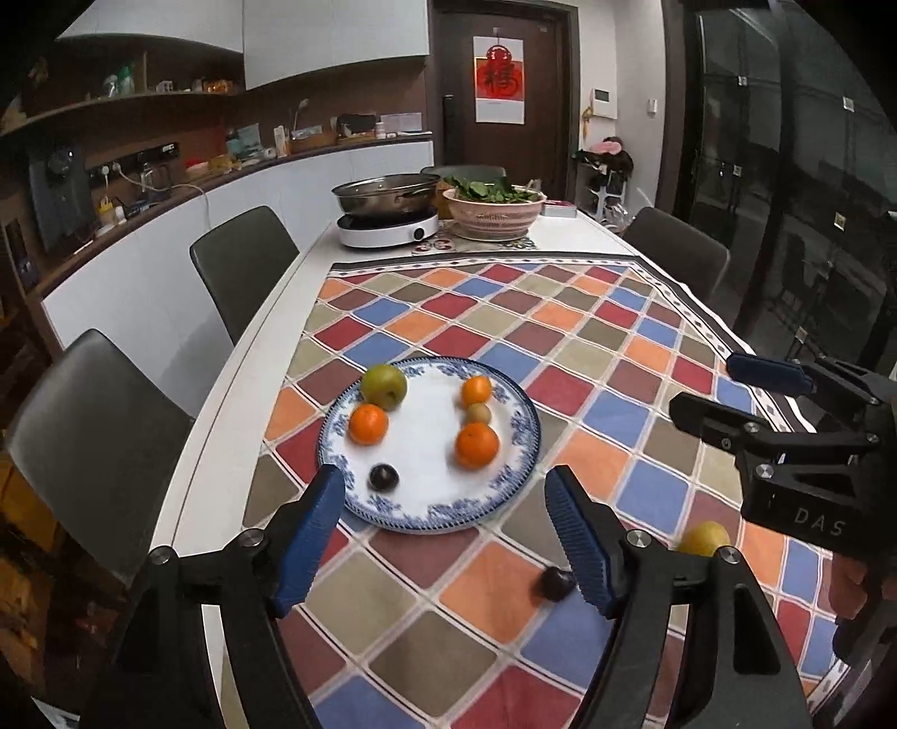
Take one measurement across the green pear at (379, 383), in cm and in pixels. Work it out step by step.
True size ≈ 4.8 cm
Edge pixels: (361, 377), (406, 394)
Apparent size = √((406 - 361)² + (394 - 377)²) = 48 px
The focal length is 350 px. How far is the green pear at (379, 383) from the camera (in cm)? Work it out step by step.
Depth = focal length × true size / apparent size = 350 × 4.8 / 48 = 35.0 cm
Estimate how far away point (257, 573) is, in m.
0.065
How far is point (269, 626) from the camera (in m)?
0.049
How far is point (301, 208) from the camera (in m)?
1.632
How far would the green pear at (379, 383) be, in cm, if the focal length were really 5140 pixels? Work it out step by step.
Depth = focal length × true size / apparent size = 5140 × 4.8 / 48 = 514.0 cm
